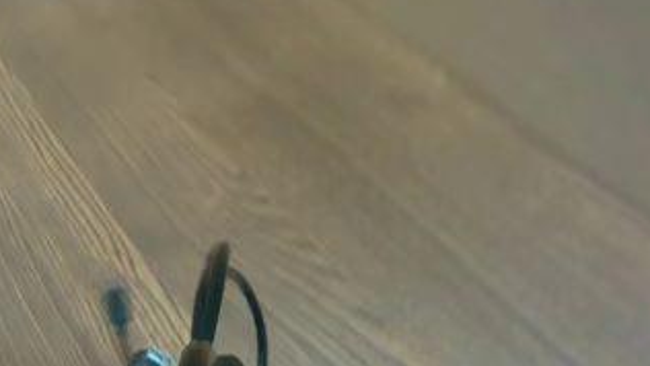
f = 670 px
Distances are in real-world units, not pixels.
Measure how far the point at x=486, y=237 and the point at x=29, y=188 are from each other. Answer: 0.398 meters.
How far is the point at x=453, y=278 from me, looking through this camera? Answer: 0.564 meters.
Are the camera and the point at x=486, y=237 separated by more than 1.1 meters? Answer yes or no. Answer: No.
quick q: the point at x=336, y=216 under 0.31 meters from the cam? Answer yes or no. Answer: No.
